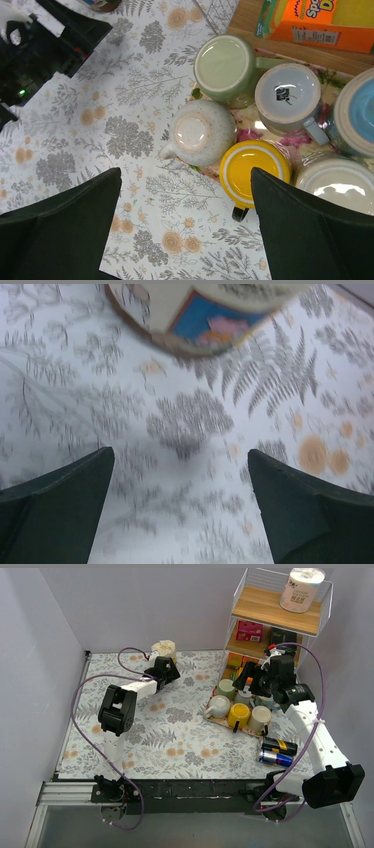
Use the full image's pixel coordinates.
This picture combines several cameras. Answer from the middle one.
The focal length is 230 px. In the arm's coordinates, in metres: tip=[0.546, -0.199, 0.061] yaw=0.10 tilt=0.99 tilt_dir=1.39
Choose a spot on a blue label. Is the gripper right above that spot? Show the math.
Blue label: pixel (198, 307)
Where the gripper would land: (164, 451)
Gap right in the image ≈ -0.008 m, after correcting for the viewing angle (in raw pixels, the point is right of the landing spot)
Gap up in the image ≈ 0.073 m
Image right, in the arm's axes = (cos(yaw), sin(yaw)) = (cos(0.10), sin(0.10)) = (0.995, 0.100)
Image up, in the arm's axes = (-sin(yaw), cos(yaw)) = (-0.100, 0.995)
Move = gap right * image right + gap up * image up = -0.008 * (0.995, 0.100) + 0.073 * (-0.100, 0.995) = (-0.015, 0.072) m
New position = tip + move = (0.546, -0.199) + (-0.015, 0.072) = (0.531, -0.127) m
Length of the move = sqrt((-0.015)^2 + 0.072^2) = 0.074 m
Lined up (within 0.02 m)? 0.074 >= 0.02, so no
